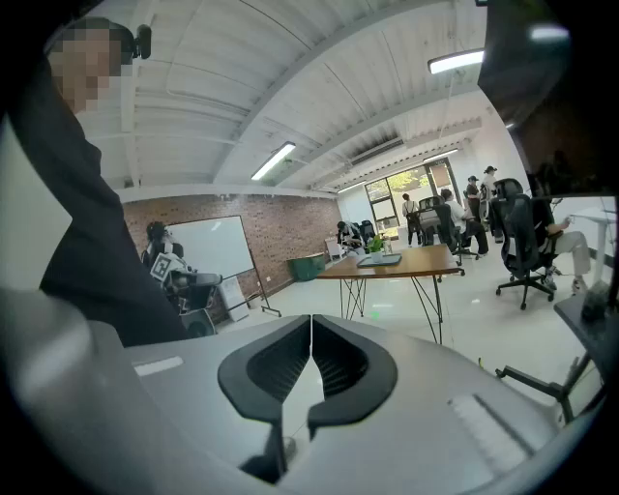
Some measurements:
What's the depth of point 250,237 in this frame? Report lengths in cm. 316.0 centimeters
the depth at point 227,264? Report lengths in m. 2.047 meters
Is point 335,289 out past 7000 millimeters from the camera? nope
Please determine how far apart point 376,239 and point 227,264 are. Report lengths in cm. 205.2 centimeters
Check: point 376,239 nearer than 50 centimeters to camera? nope
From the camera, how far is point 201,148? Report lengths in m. 1.785 meters
